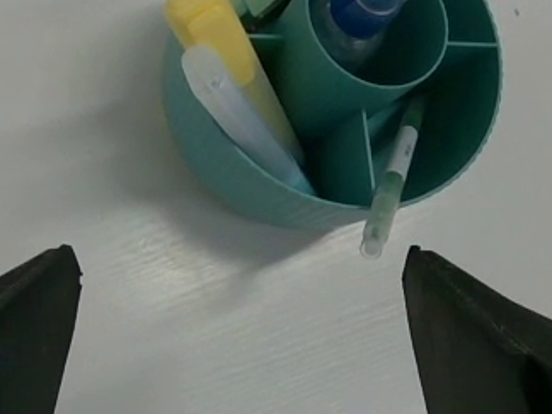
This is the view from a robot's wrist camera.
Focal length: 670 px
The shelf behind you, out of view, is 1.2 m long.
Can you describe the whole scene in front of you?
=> A round teal organiser with dividers sits on a pale surface, holding several items, including a yellow one, a translucent whitish one, a slim pale green stick and something with a dark blue top. The dark fingers of a gripper come in from the lower left and lower right.
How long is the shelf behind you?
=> The shelf behind me is 1.2 m long.
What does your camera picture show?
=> It shows a teal divided organiser holding a few slim items on a pale surface, with two dark gripper fingers in the foreground.
Does the yellow stick near x=208, y=36 appear closer to the camera than the thin green pen near x=394, y=172 in this picture? Reply YES or NO.
=> YES.
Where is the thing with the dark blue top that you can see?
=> It is inside the round middle compartment of the teal organiser.
Estimate the camera's range to the pale stick near x=237, y=121. Measure in cm. Tell me briefly.
=> Somewhere near 25.1 centimeters.
